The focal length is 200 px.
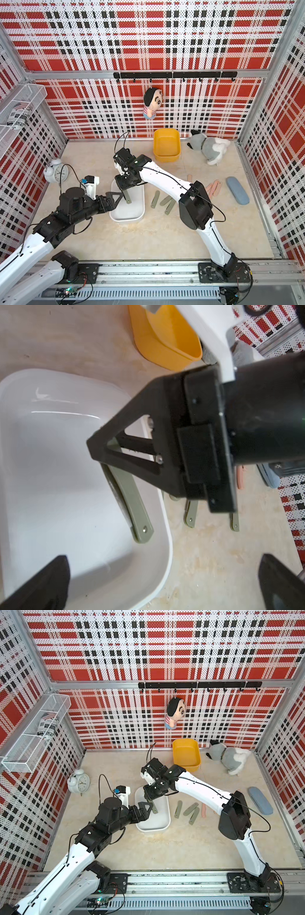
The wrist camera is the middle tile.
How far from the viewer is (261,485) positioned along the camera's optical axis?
1.915 feet

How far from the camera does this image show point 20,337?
10.90 inches

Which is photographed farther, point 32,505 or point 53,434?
point 53,434

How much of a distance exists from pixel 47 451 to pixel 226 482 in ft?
0.761

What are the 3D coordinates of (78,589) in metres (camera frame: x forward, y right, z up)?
(0.235, -0.083, -0.140)

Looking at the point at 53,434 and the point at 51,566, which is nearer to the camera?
the point at 51,566

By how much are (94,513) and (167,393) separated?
0.696 feet

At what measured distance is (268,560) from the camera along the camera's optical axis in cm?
8.7

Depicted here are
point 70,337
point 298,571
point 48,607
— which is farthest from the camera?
point 298,571

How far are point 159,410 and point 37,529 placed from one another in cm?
20.1

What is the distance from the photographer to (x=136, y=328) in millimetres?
402

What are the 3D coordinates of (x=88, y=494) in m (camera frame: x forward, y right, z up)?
(0.272, -0.083, -0.046)

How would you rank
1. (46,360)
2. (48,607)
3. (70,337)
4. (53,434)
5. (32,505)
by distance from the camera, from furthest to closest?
(70,337) → (46,360) → (53,434) → (32,505) → (48,607)

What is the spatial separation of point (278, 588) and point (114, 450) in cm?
12.6

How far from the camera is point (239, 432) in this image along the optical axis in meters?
0.103

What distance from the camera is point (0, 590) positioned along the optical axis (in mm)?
197

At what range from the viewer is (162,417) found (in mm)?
107

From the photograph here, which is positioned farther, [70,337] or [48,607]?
[70,337]

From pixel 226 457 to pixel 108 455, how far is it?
8.7 cm

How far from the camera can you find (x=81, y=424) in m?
0.293

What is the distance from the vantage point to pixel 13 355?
264 millimetres

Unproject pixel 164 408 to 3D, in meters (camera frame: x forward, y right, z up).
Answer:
(0.104, 0.006, 0.024)

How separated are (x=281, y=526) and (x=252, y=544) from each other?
0.194 metres
